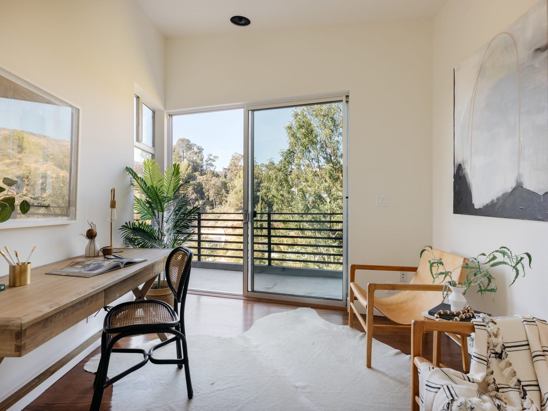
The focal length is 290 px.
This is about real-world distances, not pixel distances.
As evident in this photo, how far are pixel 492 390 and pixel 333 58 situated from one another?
9.71 feet

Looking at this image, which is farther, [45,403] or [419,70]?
[419,70]

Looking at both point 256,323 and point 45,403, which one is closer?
point 45,403

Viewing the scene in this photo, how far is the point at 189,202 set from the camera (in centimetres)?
324

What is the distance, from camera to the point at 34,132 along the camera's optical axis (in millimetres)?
1645

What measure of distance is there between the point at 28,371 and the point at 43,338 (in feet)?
2.93

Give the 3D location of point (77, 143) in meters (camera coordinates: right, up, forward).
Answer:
(-1.36, 0.43, 2.00)

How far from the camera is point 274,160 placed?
130 inches

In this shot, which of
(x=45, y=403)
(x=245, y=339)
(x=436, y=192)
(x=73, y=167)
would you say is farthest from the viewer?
(x=436, y=192)

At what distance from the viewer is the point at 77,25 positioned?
2.02 metres

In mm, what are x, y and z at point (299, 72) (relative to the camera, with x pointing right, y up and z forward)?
(264, 1415, 3155)

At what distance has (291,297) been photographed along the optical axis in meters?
3.27

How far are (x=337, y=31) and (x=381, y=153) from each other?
136 cm

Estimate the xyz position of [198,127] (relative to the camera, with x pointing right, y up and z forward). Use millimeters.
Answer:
(-928, 948, 3577)

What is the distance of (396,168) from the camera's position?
2.95m

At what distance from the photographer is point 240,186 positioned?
11.3 ft

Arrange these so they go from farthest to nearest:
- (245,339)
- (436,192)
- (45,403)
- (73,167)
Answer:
(436,192) > (245,339) > (73,167) > (45,403)

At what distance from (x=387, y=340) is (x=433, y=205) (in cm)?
134

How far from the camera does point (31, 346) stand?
39.3 inches

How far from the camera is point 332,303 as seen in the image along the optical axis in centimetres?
317

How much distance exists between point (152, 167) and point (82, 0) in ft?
4.49

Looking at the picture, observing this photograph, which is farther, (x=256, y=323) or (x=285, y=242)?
(x=285, y=242)

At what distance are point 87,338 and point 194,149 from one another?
223cm
